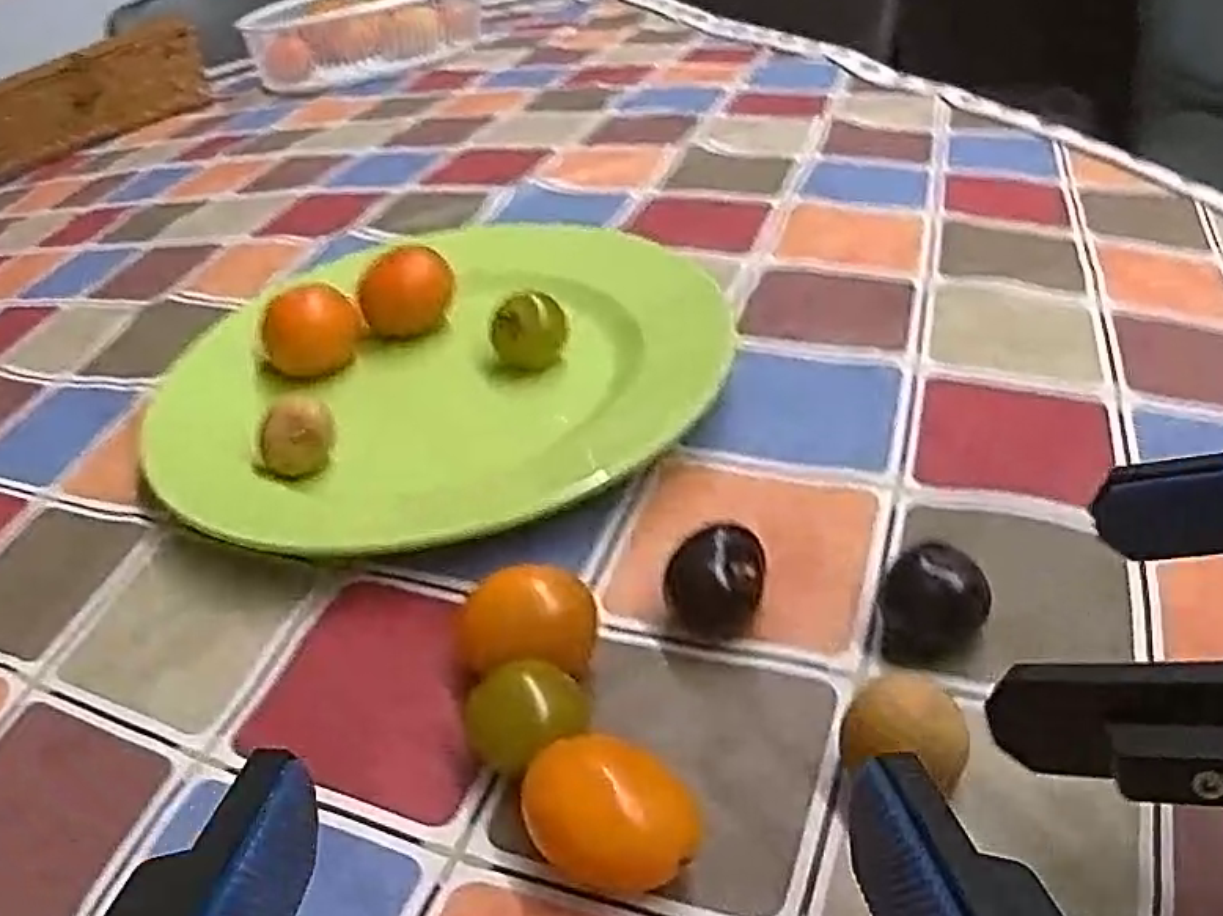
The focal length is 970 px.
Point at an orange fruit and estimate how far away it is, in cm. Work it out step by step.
Location: (613, 820)
Endpoints: (542, 749), (672, 879)
Span in the image = √((672 - 542)² + (879 - 749)²) = 184 px
Actual span ≈ 3.7 cm
Depth = focal length · actual span / span in the image = 970 · 3.7 / 184 = 19.5 cm
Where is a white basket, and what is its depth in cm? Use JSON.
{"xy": [370, 25], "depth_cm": 80.9}
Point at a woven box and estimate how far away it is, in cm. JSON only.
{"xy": [142, 76], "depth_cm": 84.8}
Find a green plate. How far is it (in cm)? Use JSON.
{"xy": [456, 445], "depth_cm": 32.4}
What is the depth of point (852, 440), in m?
0.307
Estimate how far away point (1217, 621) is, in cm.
22.5
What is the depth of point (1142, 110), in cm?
128.5
